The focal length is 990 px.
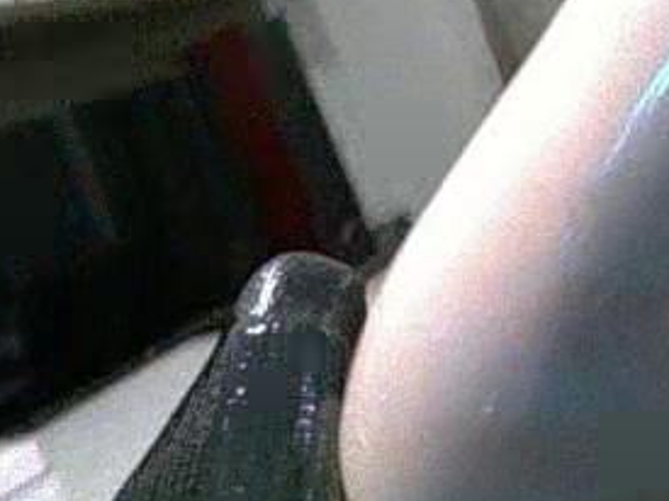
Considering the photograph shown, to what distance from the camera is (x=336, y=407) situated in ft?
0.222

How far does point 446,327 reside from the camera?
0.200 feet

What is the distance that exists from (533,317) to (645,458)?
11 mm

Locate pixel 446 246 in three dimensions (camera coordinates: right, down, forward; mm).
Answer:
(7, 0, 63)

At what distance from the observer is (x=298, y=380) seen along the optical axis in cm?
6.8

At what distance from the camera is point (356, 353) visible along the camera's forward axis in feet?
0.227

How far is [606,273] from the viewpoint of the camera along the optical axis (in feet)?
0.184

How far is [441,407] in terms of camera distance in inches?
2.38

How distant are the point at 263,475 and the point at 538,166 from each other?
2.5 cm

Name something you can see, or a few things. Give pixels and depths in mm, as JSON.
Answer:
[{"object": "long metal dustpan handle", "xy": [633, 266], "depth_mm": 56}]

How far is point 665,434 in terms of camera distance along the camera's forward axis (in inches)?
2.30

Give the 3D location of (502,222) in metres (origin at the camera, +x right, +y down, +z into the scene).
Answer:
(0.010, -0.002, 0.060)

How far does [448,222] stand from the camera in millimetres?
64
